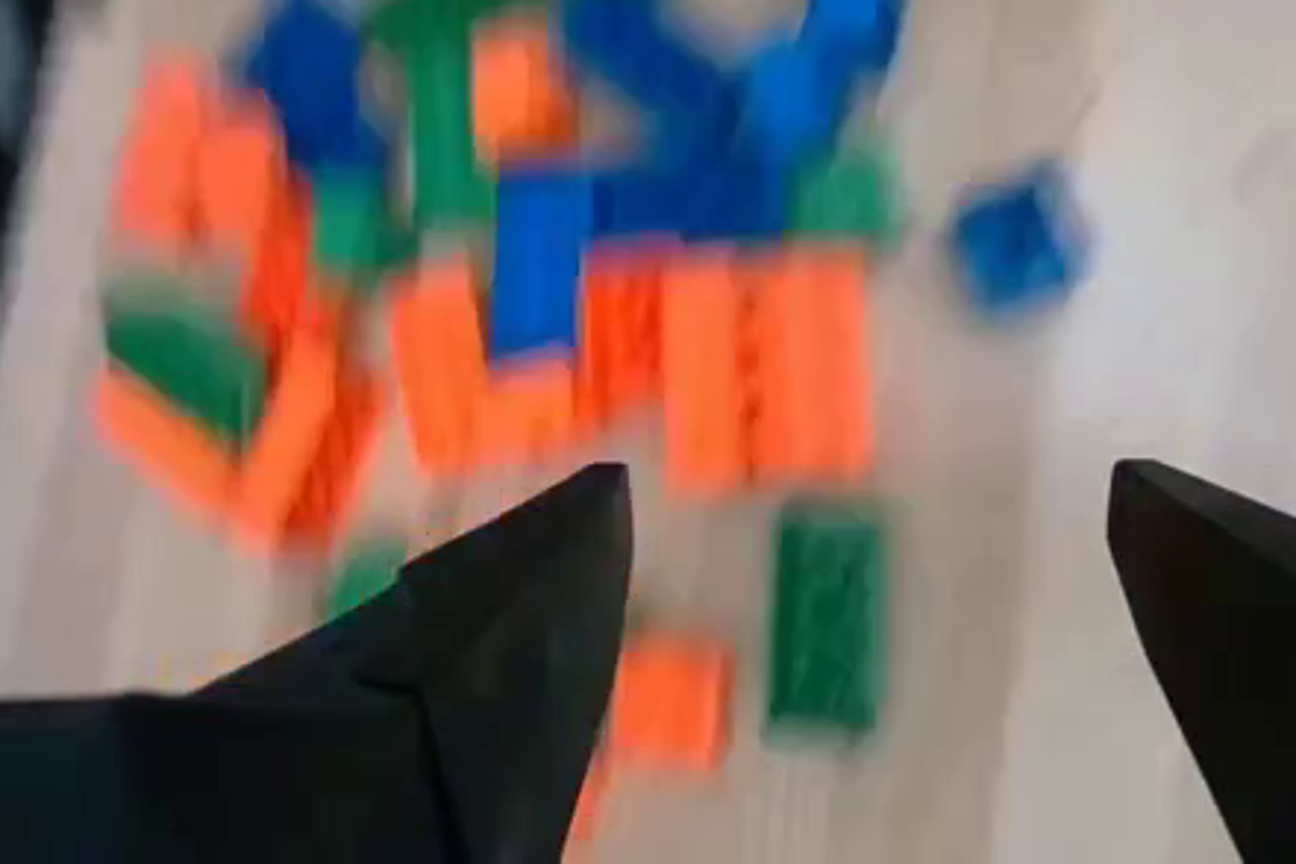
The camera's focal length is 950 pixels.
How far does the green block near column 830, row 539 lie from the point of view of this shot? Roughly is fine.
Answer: 0.27 m
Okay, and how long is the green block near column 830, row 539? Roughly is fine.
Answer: 0.06 m
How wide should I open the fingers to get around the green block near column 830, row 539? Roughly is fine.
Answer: 0.03 m
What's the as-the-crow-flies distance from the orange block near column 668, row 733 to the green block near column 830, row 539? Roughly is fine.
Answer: 0.07 m
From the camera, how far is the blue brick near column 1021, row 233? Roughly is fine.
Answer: 0.27 m
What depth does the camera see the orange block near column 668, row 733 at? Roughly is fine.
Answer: 0.27 m
